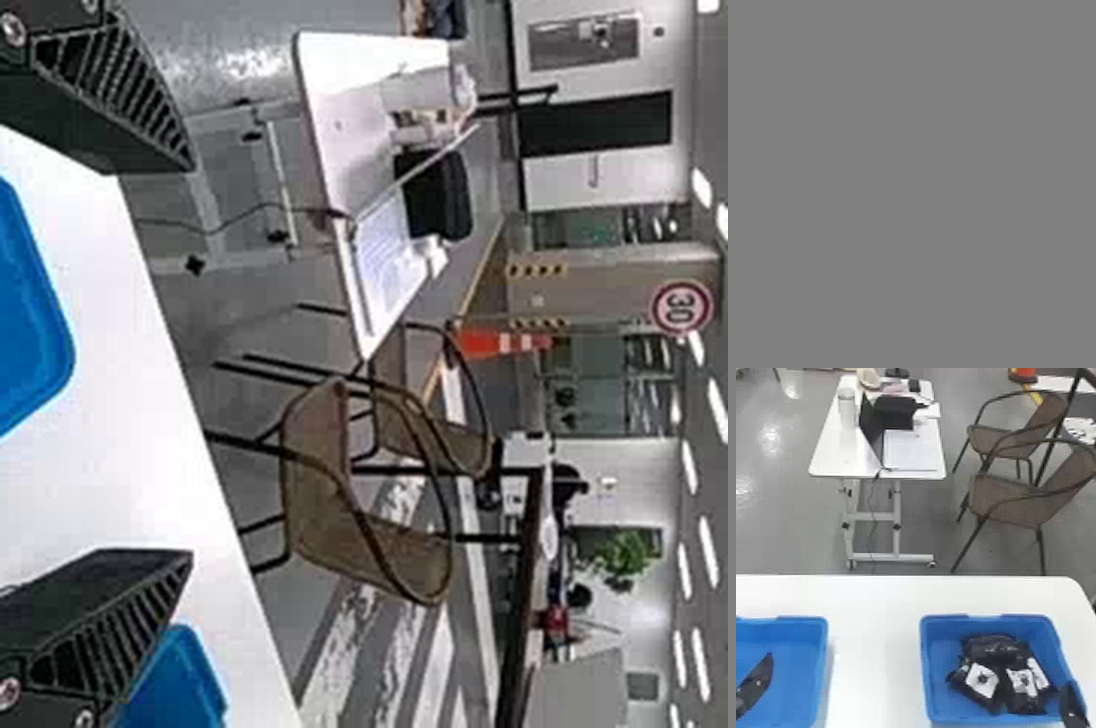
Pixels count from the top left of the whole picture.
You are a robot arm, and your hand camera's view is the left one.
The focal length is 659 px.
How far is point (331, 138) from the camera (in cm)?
117.9
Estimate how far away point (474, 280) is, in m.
6.81
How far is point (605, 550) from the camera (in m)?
9.62
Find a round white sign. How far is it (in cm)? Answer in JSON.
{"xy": [683, 307], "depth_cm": 498.4}
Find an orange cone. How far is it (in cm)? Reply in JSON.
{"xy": [502, 341], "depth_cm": 515.6}
